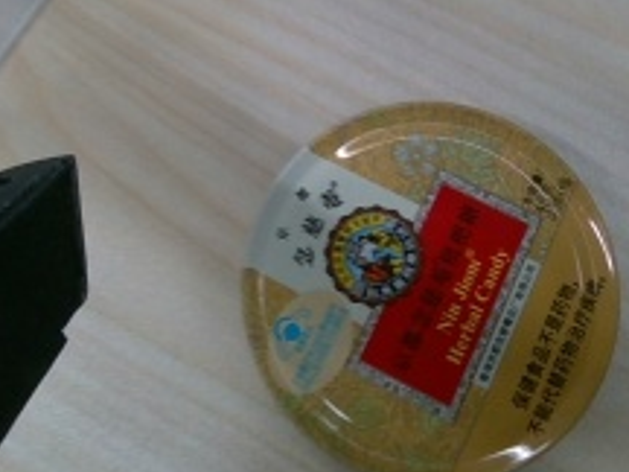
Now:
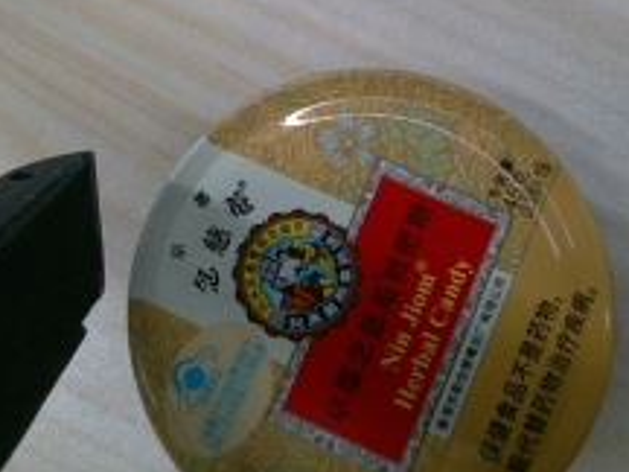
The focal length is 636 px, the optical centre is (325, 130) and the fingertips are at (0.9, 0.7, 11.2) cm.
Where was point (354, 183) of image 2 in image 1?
[420, 187]
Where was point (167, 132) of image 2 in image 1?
[260, 147]
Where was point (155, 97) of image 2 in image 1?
[253, 119]
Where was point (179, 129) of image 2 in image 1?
[270, 145]
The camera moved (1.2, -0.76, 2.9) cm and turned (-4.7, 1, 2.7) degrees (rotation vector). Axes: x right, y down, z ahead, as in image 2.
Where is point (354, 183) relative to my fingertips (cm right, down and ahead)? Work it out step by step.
In image 1: (420, 187)
Lens distortion: small
With the camera's turn undone = (420, 187) rotated by (4.7, -1, -2.7) degrees = (410, 130)
Shift in x = 410 - 354 = 56 px
Pixels from centre = 410 - 325 = 85 px
Depth = (focal length · move right - pixels from centre · move ahead) / shift = (636 · 1.2 - 85 · 2.9) / 56 = (763.2 - 246.5) / 56 = 516.7 / 56 = 9.2 cm
Right of the camera = (x - centre x) · depth / focal length = (354 - 325) · 9.2 / 636 = 0.4 cm
Down from the camera = (y - centre y) · depth / focal length = (183 - 130) · 9.2 / 636 = 0.8 cm
Offset = (right, down, depth) - fingertips = (0.4, 0.8, 9.2) - (0.9, 0.7, 11.2) = (-0.5, 0.1, -2.0) cm
Would closing now pinch that exact spot? yes
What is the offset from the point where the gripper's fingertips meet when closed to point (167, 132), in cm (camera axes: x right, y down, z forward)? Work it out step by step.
In image 1: (260, 147)
Lens distortion: small
With the camera's turn undone = (260, 147) rotated by (4.7, -1, -2.7) degrees = (248, 98)
Shift in x = 248 - 167 = 81 px
Pixels from centre = 248 - 325 = -77 px
Depth = (focal length · move right - pixels from centre · move ahead) / shift = (636 · 1.2 - (-77) · 2.9) / 81 = (763.2 - (-223.3)) / 81 = 986.5 / 81 = 12.2 cm
Right of the camera = (x - centre x) · depth / focal length = (167 - 325) · 12.2 / 636 = -3.0 cm
Down from the camera = (y - centre y) · depth / focal length = (132 - 130) · 12.2 / 636 = 0.0 cm
Offset = (right, down, depth) - fingertips = (-3.0, 0.0, 12.2) - (0.9, 0.7, 11.2) = (-3.9, -0.7, 1.0) cm
Would closing now pinch that exact spot? maybe
